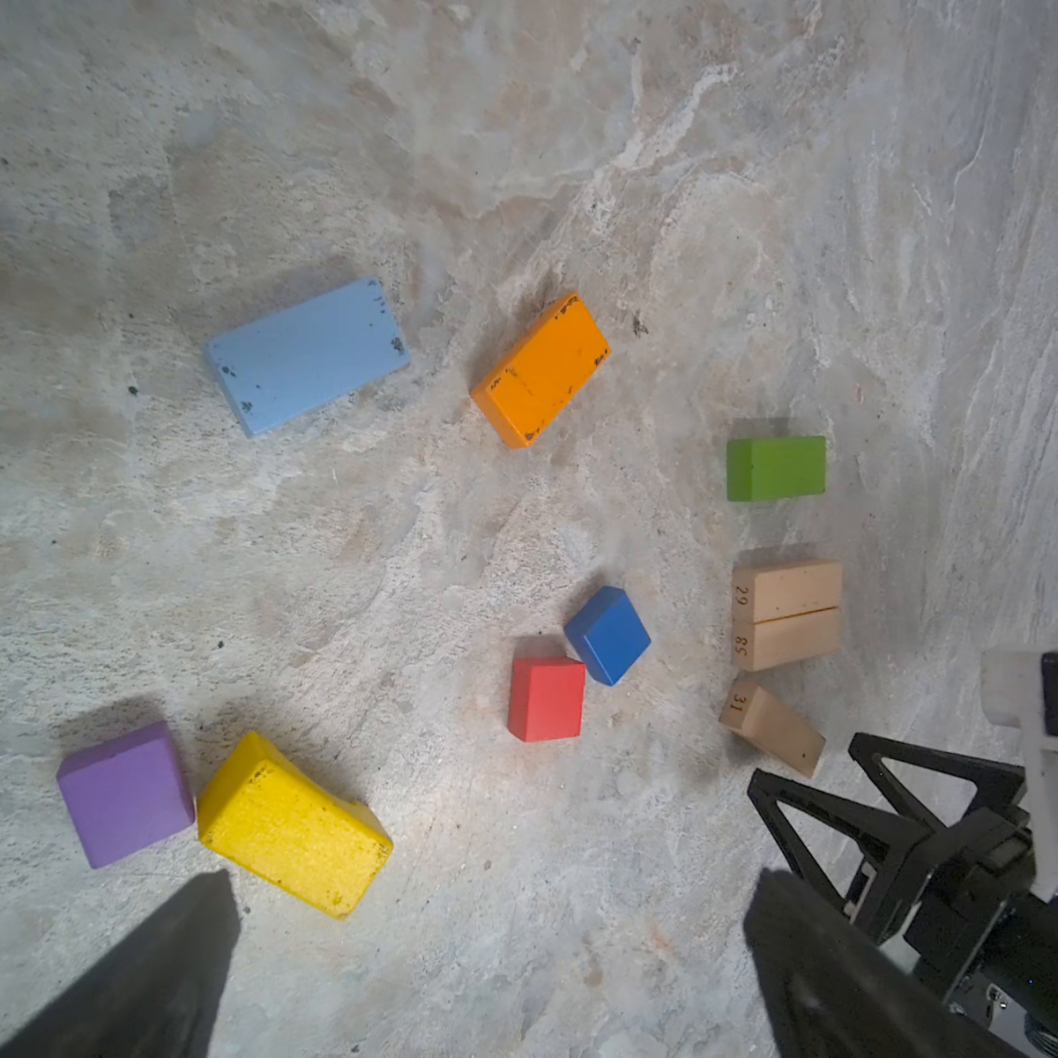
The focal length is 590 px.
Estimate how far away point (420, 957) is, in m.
0.249
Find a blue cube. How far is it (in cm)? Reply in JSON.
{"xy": [607, 633], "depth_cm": 26.3}
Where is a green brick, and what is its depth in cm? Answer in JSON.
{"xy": [778, 468], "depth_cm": 30.8}
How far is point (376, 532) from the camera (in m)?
0.224
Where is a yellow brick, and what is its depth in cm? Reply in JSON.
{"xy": [314, 843], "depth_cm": 19.4}
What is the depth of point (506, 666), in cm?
25.7
